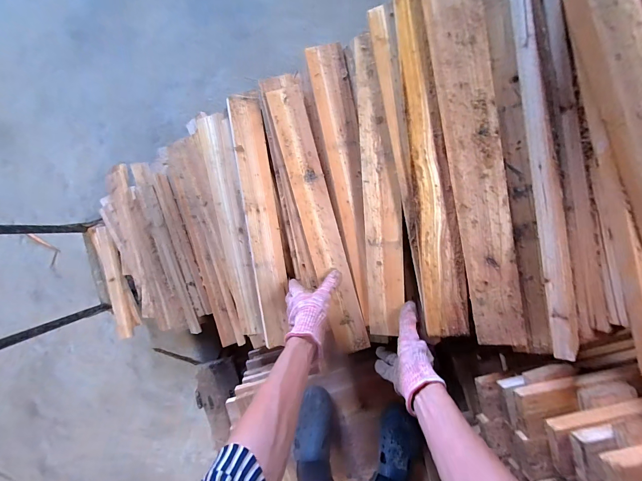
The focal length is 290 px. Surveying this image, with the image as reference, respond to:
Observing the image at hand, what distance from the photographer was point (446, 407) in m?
0.353

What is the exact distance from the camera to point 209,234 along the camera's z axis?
68.9 cm

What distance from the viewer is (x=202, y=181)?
0.676m

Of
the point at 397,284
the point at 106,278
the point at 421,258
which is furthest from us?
the point at 106,278

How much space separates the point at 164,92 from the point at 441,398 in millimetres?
1707

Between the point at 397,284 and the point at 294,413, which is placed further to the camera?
the point at 397,284

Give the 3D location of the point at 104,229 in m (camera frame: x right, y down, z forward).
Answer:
(-0.962, -0.051, 1.283)

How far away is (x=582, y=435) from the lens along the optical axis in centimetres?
32.2

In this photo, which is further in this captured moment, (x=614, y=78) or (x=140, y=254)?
(x=140, y=254)

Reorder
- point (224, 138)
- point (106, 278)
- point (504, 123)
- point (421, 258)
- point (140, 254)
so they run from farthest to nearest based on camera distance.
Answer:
point (106, 278), point (140, 254), point (224, 138), point (421, 258), point (504, 123)

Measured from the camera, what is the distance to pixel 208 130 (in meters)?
0.632

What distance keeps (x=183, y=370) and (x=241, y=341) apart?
0.990 metres

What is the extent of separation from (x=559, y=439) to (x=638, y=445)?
0.074m

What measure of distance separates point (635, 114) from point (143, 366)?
1.901m

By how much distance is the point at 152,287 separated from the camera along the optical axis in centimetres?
111.1

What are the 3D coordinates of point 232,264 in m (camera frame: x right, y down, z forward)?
(-0.200, 0.055, 0.650)

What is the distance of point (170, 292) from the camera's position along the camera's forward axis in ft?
3.370

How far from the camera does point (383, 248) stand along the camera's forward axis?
487 mm

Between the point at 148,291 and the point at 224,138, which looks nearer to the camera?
the point at 224,138

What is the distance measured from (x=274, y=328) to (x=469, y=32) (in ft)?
1.846

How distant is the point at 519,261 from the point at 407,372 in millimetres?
224

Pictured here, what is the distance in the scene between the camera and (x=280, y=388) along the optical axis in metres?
0.342

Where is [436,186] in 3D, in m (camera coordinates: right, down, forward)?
(0.166, -0.077, 0.413)
